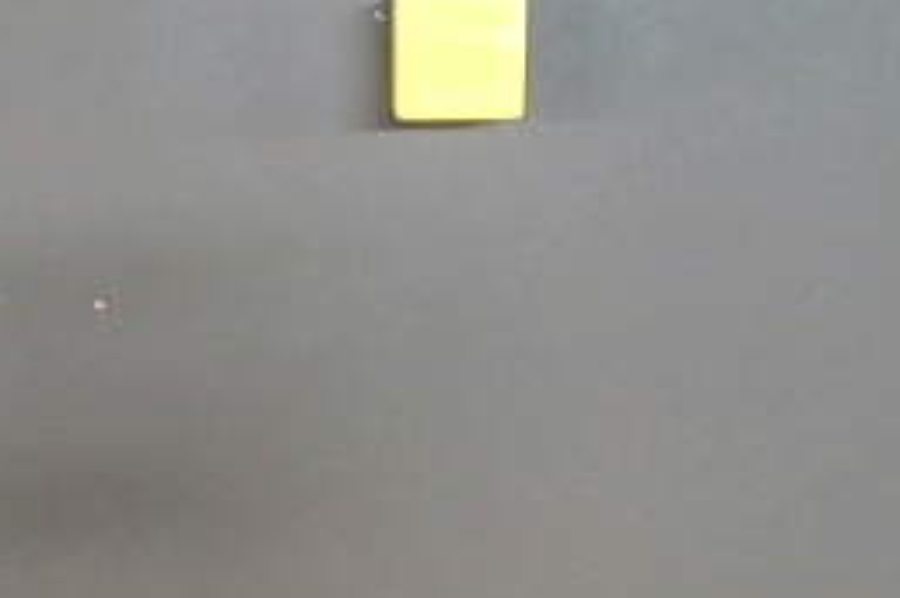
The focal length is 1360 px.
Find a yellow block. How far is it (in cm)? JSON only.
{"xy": [460, 36], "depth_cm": 52.7}
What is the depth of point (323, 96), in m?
0.58
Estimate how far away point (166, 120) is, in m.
0.58
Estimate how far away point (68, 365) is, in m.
0.61
